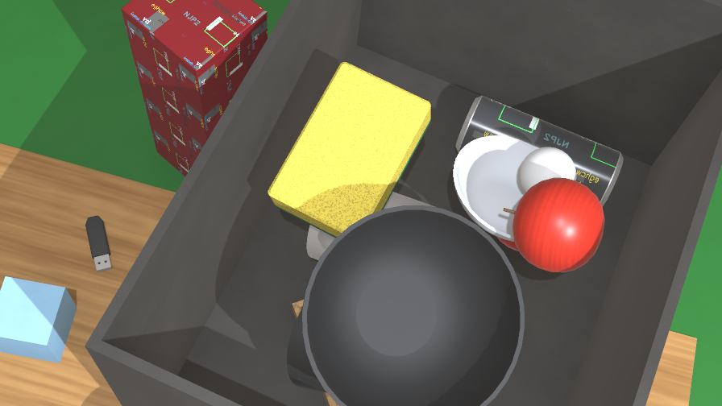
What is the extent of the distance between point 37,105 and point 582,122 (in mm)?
477

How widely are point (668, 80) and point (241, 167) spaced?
0.34 m

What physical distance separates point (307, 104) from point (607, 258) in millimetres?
284

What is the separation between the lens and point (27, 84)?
34.38 inches

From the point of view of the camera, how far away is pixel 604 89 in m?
0.81

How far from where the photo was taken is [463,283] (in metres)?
0.68

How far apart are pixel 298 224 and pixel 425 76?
188mm

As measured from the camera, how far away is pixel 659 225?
71.2 cm

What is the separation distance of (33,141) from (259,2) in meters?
0.24

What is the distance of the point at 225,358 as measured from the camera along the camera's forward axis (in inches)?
30.46

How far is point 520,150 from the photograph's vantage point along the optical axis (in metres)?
0.78

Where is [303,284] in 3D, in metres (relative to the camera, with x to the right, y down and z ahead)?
(-0.047, 0.067, 0.805)

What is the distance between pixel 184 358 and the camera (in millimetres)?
765

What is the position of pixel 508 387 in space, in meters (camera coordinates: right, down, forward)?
(0.116, 0.146, 0.780)

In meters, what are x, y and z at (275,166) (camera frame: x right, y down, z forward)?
(-0.069, -0.029, 0.791)

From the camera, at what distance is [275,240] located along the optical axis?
0.82 metres

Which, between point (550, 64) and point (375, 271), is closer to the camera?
point (375, 271)

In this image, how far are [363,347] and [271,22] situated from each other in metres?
0.38

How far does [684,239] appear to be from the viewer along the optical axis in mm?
609

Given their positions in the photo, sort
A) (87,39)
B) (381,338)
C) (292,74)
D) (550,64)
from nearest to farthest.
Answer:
(381,338), (292,74), (550,64), (87,39)

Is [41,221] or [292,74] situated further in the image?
[41,221]

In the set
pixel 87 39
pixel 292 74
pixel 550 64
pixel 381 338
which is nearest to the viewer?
pixel 381 338

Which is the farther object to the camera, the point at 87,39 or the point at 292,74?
the point at 87,39
